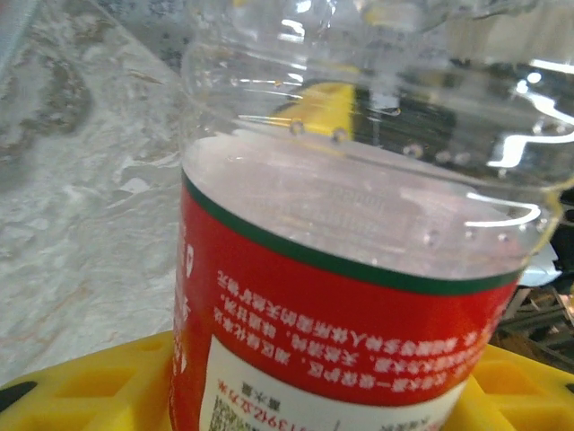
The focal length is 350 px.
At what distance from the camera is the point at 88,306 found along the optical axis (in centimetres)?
31.0

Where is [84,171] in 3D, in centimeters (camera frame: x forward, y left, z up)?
(36.4, 21.5, 4.6)

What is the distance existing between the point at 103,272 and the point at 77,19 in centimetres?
34.4

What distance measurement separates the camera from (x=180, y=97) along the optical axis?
1.739 feet

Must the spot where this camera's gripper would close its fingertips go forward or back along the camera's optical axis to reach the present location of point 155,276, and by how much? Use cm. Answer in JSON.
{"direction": "forward", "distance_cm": 27.7}

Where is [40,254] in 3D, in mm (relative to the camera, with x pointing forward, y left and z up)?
(301, 217, -33)

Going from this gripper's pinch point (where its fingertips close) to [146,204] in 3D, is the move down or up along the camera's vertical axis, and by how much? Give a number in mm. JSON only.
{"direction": "up", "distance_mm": 48}

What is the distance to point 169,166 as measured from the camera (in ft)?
1.48

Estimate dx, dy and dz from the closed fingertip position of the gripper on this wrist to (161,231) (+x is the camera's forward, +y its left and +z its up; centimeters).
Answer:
(30.7, 14.9, 1.8)

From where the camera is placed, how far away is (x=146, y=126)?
45.4 cm

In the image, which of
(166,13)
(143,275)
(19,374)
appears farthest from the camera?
(166,13)

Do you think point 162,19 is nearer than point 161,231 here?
No

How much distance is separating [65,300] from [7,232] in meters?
0.07

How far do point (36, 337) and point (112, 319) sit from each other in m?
0.06

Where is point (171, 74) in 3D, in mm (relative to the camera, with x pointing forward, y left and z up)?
(537, 184, 216)

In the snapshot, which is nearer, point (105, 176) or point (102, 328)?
point (102, 328)

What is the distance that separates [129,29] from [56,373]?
0.58 meters

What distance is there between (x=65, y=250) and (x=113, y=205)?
7.2 cm

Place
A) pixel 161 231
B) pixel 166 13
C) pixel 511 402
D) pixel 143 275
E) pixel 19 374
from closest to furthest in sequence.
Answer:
pixel 511 402, pixel 19 374, pixel 143 275, pixel 161 231, pixel 166 13

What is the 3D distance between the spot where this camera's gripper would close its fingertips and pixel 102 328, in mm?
283

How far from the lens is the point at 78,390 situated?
6.7 centimetres

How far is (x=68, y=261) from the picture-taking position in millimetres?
315

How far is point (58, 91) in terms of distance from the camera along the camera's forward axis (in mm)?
384

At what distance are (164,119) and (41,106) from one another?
5.87 inches

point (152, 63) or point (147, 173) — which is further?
point (152, 63)

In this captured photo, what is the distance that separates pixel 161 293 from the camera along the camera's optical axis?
367mm

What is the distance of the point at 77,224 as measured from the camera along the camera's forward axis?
334 millimetres
